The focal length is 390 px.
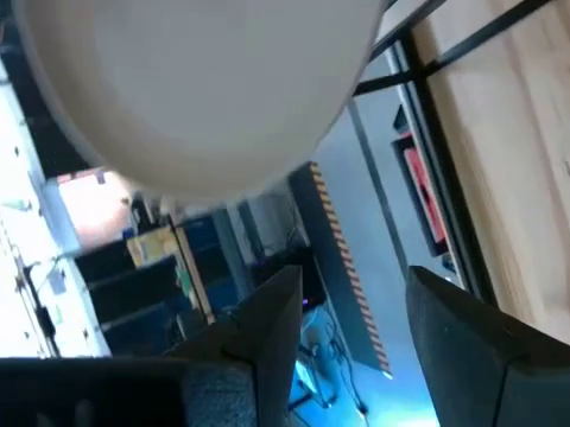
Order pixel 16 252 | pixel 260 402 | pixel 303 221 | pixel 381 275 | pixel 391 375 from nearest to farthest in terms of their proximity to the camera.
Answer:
1. pixel 260 402
2. pixel 381 275
3. pixel 391 375
4. pixel 303 221
5. pixel 16 252

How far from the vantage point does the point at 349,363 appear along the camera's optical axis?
307.8 cm

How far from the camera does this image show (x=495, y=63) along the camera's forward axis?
0.30m

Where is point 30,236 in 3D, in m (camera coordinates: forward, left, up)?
(3.784, 2.341, -0.215)

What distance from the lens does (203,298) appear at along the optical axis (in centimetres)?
286.8

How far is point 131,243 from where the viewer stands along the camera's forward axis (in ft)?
9.48

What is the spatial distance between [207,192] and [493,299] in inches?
13.36

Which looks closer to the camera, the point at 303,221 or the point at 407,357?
the point at 407,357

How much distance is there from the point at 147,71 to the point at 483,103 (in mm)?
277

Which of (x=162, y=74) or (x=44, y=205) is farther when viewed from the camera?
(x=44, y=205)

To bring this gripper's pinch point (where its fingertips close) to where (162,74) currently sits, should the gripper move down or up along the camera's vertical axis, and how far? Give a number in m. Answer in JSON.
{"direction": "up", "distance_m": 0.087}

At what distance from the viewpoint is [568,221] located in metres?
0.29

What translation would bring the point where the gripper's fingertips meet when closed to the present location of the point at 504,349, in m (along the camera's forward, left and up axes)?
(-0.049, -0.014, -0.002)

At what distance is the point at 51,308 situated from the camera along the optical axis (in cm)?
372.6

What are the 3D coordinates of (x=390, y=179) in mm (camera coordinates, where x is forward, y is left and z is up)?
(1901, -533, 171)

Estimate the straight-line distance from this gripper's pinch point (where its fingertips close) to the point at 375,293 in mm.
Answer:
2391

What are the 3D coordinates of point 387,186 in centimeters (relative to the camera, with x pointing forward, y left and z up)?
(194.0, -53.1, 13.8)

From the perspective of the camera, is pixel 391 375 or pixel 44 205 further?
pixel 44 205

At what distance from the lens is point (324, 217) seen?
268.4 centimetres

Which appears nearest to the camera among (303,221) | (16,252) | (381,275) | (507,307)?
(507,307)

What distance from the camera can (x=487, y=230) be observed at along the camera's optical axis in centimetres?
36.4

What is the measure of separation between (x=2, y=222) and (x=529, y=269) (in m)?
4.37

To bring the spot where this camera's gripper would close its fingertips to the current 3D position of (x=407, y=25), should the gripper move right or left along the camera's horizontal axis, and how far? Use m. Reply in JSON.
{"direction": "right", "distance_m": 0.044}

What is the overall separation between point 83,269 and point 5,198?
931mm

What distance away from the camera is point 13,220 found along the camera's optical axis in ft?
12.37

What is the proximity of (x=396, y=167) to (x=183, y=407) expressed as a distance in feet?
6.20

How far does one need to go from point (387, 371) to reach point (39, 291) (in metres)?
3.19
